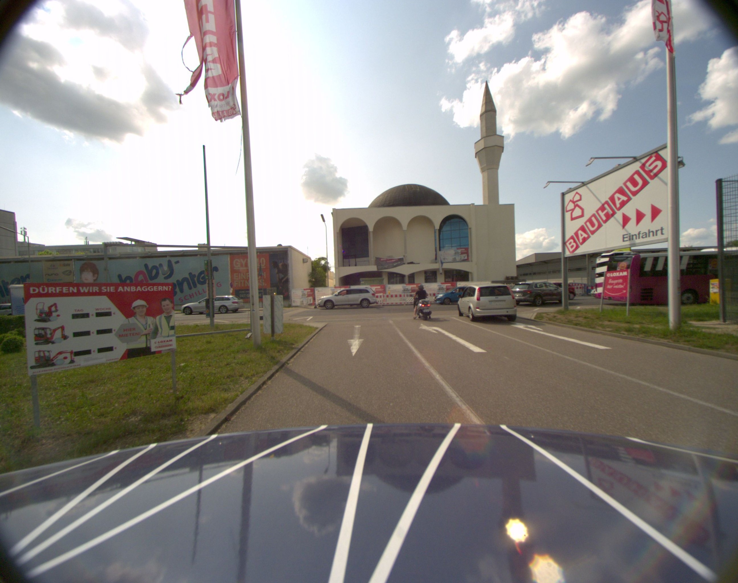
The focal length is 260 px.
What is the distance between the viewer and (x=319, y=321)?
14887 millimetres

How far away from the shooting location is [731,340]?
5741 millimetres

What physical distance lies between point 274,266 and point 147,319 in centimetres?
3054

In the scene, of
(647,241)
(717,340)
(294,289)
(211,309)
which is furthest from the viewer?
(294,289)

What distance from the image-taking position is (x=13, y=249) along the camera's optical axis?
243 ft

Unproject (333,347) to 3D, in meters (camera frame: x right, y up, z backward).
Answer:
(-1.09, -1.54, -7.58)

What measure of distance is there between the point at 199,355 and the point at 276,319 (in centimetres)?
204

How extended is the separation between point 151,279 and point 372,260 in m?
27.8

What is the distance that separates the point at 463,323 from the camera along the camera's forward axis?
11234 mm

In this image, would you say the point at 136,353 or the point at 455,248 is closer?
the point at 136,353

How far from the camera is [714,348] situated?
18.6ft

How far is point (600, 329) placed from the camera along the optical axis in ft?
28.2

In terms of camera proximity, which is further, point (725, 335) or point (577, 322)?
point (577, 322)

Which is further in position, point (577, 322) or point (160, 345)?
point (577, 322)

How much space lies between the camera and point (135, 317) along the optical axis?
347cm

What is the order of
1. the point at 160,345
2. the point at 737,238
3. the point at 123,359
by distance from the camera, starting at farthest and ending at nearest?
the point at 737,238 → the point at 160,345 → the point at 123,359

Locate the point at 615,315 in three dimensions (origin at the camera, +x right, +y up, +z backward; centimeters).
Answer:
(946, -82, -1002)

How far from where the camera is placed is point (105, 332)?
326 cm

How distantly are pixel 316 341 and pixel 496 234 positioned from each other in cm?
3156

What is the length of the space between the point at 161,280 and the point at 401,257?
30523 millimetres

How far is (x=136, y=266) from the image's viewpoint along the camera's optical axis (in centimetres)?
3232

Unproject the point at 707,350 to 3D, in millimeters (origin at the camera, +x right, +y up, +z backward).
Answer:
(7259, -1201, -5578)

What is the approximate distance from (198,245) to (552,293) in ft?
161
